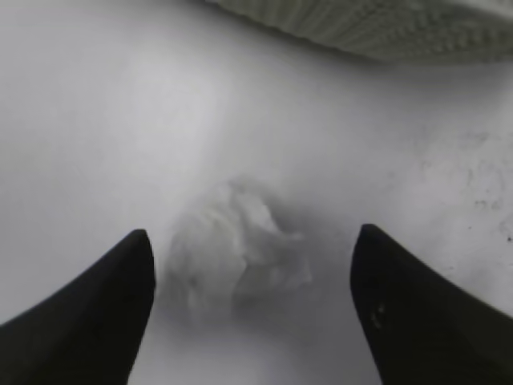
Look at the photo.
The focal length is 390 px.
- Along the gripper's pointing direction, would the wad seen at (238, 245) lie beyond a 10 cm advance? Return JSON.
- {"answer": false}
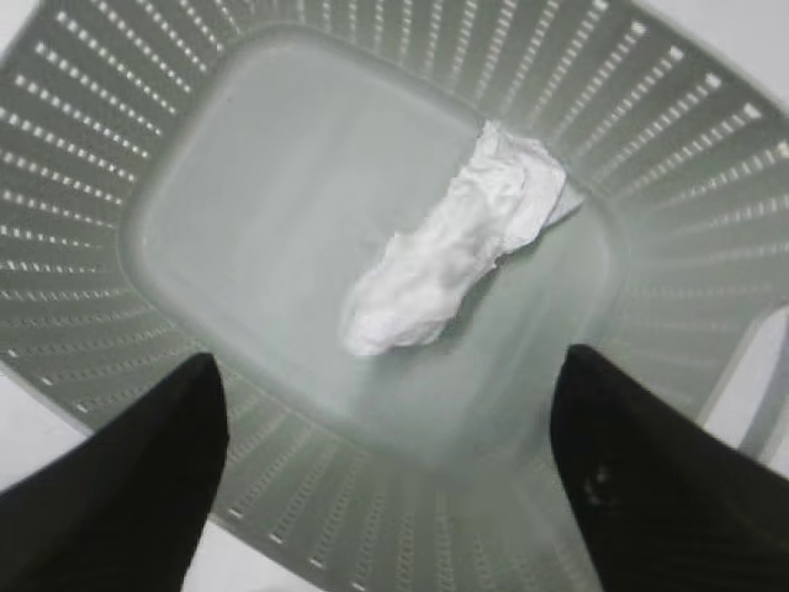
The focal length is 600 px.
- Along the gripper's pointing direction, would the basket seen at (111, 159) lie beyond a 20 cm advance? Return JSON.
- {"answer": false}
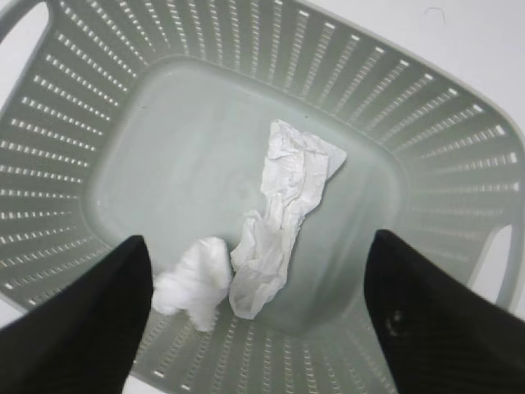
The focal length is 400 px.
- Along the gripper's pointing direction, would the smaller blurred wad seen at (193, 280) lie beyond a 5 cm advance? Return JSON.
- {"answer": true}
